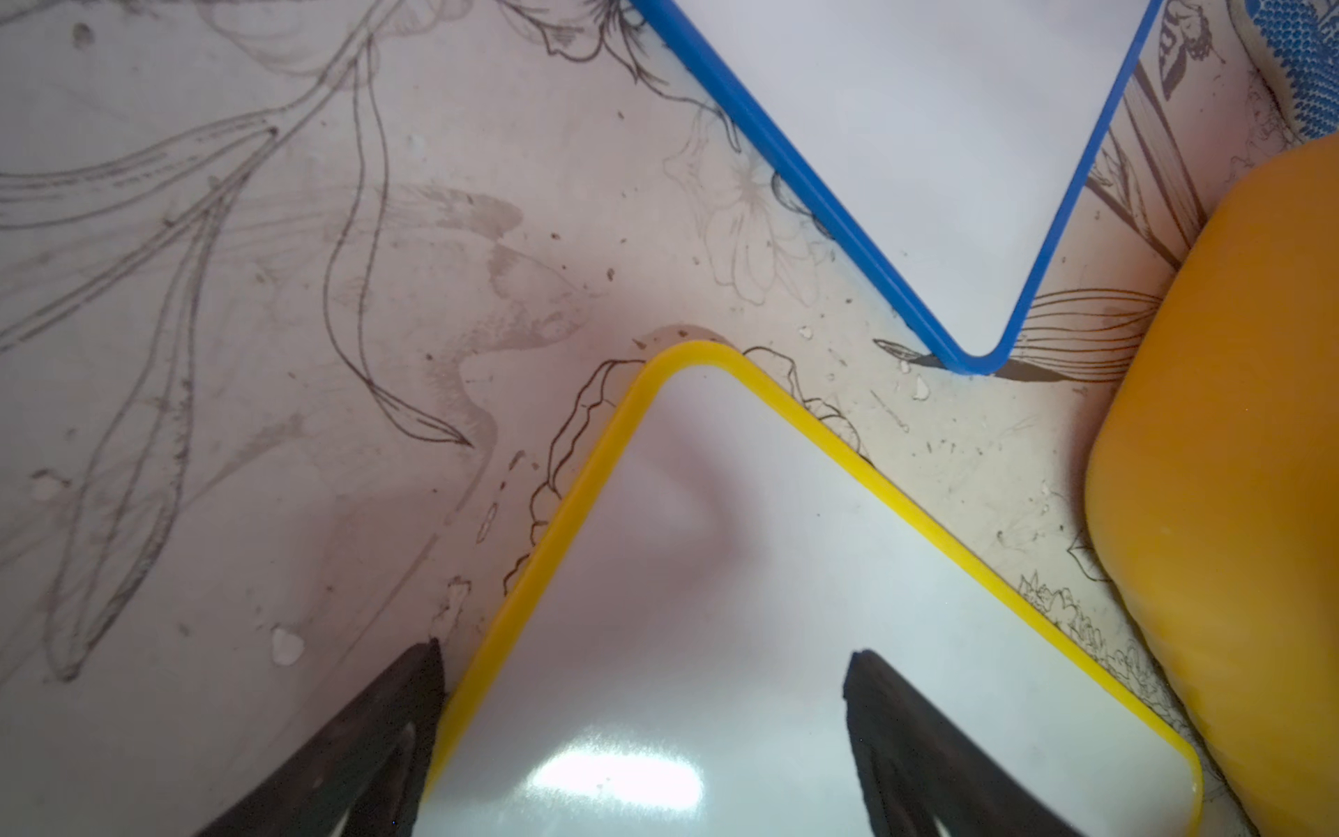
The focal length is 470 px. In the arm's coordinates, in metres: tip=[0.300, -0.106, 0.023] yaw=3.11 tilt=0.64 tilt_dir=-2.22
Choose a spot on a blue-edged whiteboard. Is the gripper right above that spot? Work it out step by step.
Blue-edged whiteboard: at (927, 117)
Going straight down, the gripper lands at: (623, 644)
Gap right in the picture: about 0.101 m
Gap up in the picture: about 0.138 m
Picture right, in the arm's axes = (cos(yaw), sin(yaw)) = (cos(3.11), sin(3.11)) = (-1.000, 0.032)
Picture up, in the arm's axes = (-sin(yaw), cos(yaw)) = (-0.032, -1.000)
Move = gap right * picture right + gap up * picture up = 0.101 * (-1.000, 0.032) + 0.138 * (-0.032, -1.000) = (-0.105, -0.135) m
Target = tip + move = (0.300, -0.106) + (-0.105, -0.135) = (0.195, -0.241) m
Distance to move = sqrt((-0.105)^2 + (-0.135)^2) = 0.171 m
Lined up (within 0.02 m)? 0.171 >= 0.02, so no
